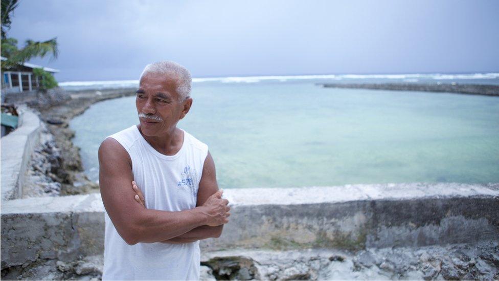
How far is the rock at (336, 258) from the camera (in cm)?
263.9
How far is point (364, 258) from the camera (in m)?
2.617
